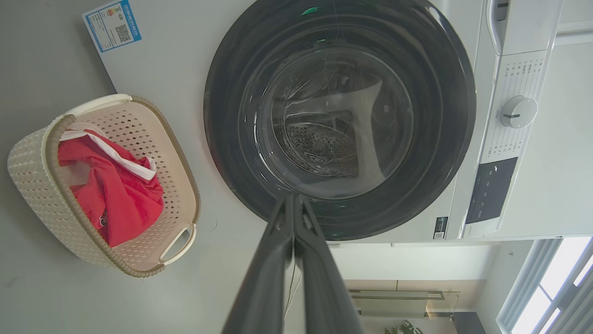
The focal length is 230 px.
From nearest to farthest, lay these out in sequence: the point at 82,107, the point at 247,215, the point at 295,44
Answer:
the point at 82,107 → the point at 295,44 → the point at 247,215

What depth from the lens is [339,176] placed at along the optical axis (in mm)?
507

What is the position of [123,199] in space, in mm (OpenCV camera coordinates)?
(-305, 35, 388)

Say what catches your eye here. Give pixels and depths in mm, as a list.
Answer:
- door [338,115]: 459 mm

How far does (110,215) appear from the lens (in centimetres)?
37.3

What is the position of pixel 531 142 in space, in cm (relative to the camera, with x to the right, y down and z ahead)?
(44.5, -7.1, 41.5)

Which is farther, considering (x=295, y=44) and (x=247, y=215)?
(x=247, y=215)

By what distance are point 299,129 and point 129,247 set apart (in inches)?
16.04

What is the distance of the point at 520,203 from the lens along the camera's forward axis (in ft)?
1.58

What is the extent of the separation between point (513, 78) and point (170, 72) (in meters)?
0.61

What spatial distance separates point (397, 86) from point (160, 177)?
516 millimetres

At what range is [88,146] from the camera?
1.205ft

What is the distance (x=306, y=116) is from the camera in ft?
1.55

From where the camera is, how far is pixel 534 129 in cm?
40.3

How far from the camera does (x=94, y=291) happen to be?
1.466ft

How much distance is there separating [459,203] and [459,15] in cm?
35.5

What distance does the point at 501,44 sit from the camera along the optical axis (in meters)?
0.34

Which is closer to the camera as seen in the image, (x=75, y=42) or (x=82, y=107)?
(x=82, y=107)
